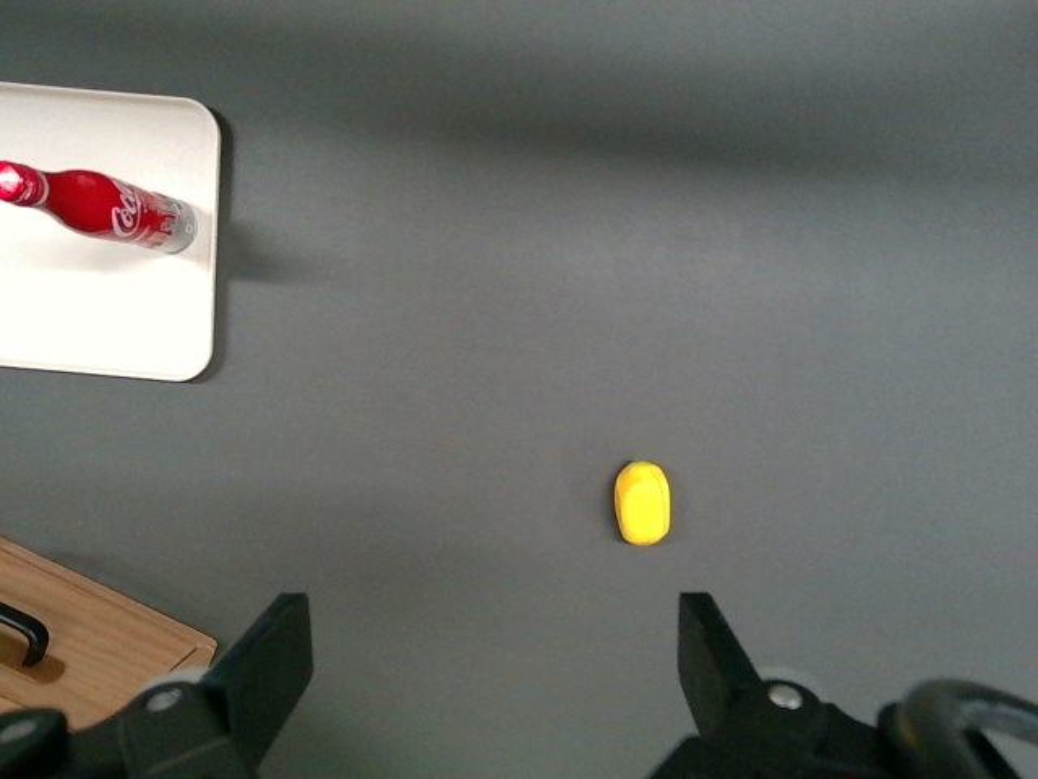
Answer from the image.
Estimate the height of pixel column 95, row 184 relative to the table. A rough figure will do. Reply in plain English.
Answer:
It's 13 cm up.
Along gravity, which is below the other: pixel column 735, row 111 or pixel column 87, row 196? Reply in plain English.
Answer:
It's pixel column 735, row 111.
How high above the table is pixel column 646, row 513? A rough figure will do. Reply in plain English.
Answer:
Its height is 4 cm.
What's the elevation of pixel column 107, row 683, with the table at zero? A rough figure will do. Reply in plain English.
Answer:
It's 11 cm up.
